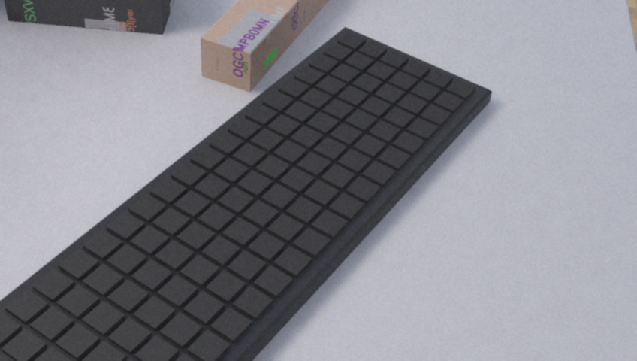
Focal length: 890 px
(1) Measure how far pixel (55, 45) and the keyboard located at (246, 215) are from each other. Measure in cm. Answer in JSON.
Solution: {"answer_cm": 24.6}
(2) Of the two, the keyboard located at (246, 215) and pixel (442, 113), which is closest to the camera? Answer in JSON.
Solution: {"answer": "keyboard located at (246, 215)"}
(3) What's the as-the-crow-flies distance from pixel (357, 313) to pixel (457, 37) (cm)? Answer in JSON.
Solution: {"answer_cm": 30.0}
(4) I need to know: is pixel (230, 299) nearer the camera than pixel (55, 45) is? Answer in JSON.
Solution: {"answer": true}
